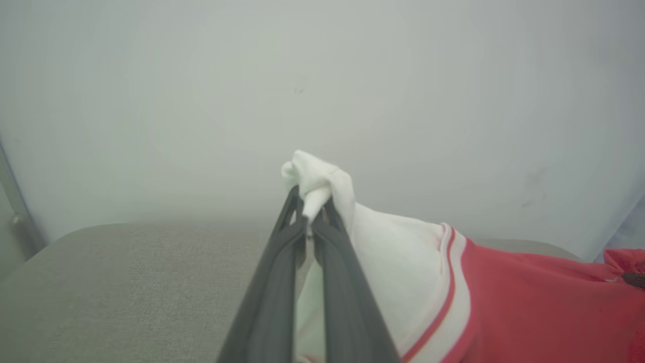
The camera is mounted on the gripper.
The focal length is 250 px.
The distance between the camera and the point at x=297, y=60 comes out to 0.53 meters.
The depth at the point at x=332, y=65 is 0.54 meters.
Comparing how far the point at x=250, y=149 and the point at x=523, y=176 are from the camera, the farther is the point at x=523, y=176.
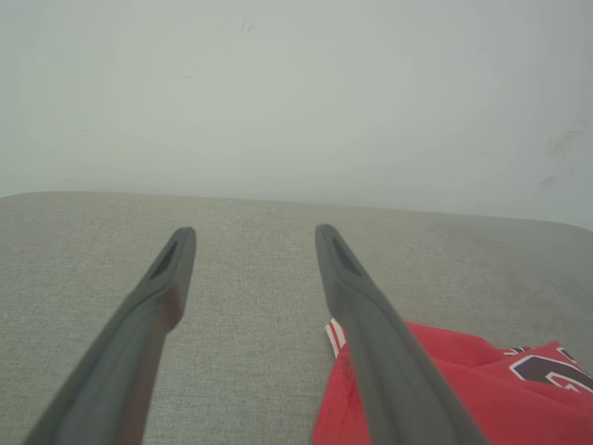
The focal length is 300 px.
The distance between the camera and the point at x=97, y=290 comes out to 0.28 meters.
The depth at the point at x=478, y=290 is 0.37 meters.
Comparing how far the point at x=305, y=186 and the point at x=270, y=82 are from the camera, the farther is the point at x=305, y=186.
